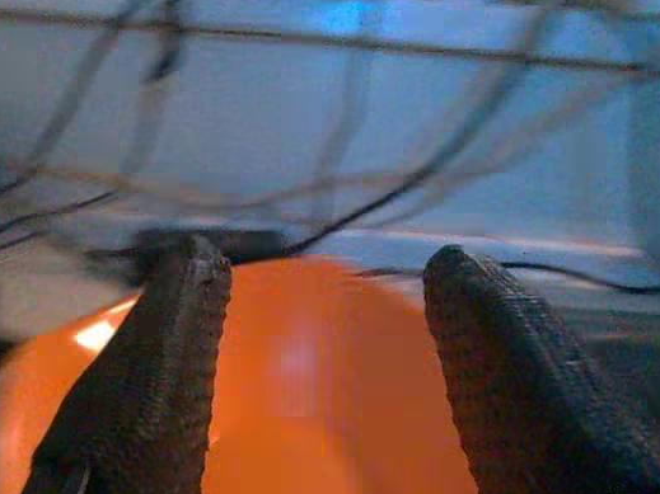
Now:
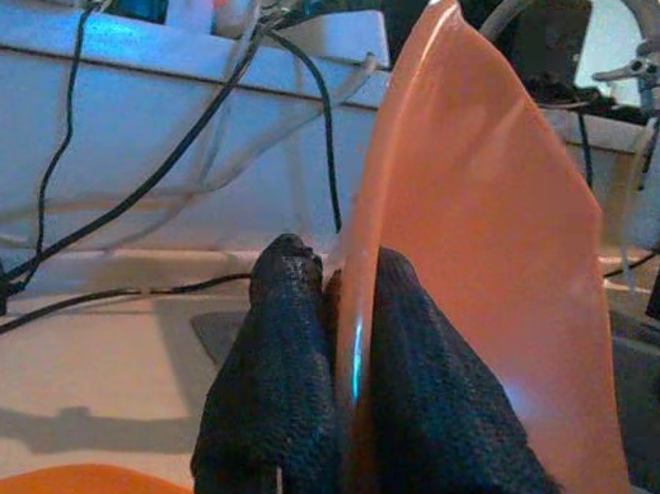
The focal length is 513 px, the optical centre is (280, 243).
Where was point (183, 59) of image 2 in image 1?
[469, 33]
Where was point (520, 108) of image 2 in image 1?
out of view
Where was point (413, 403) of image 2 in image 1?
on the gripper
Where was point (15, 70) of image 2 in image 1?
[307, 57]
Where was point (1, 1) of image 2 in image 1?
out of view
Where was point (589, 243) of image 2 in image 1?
out of view
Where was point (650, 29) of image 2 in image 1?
out of view
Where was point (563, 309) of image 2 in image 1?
out of view
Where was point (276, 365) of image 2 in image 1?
on the gripper
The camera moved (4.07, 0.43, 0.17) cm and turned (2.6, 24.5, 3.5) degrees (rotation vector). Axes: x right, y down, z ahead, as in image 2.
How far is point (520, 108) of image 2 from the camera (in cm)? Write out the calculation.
Same point in image 1: out of view, so can't triangulate
Depth ≈ 15.4 cm
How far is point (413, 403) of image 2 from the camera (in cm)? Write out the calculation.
Same point in image 1: it moves with the camera, so can't triangulate
Depth ≈ 6.0 cm
